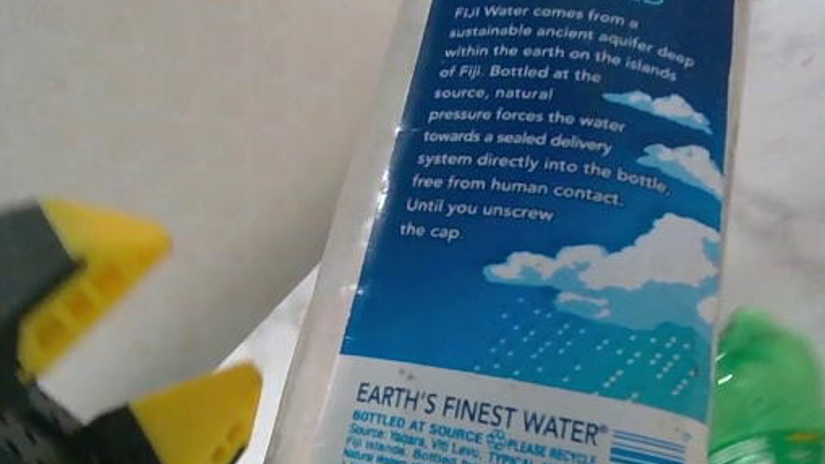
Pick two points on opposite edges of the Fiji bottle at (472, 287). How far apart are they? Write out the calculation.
True size ~ 4.5 cm
Edge pixels: (319, 275), (717, 307)
Size in pixels = sqrt((717 - 319)**2 + (307 - 275)**2) = 399 px
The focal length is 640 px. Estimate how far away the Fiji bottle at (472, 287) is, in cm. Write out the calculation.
Distance from the camera = focal length * true size / size in pixels = 640 * 4.5 / 399 = 7.2 cm
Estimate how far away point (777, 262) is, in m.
0.357
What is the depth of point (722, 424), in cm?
25.3
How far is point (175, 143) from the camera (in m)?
0.605
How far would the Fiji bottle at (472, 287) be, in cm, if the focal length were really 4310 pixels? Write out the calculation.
Distance from the camera = focal length * true size / size in pixels = 4310 * 4.5 / 399 = 48.6 cm
